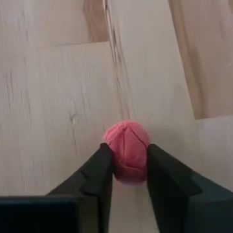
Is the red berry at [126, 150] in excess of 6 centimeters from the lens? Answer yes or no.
yes
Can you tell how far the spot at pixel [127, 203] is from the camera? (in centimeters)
Its depth is about 11.2 centimeters.
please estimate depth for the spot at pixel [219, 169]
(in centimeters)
The spot at pixel [219, 169] sits about 12.4 centimeters away.
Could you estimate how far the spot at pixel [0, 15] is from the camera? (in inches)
Somewhere near 4.9 inches.
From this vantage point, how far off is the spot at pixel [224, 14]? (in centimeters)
Looks like 14.8 centimeters.
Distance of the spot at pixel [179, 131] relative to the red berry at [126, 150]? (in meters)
Estimated: 0.044 meters.
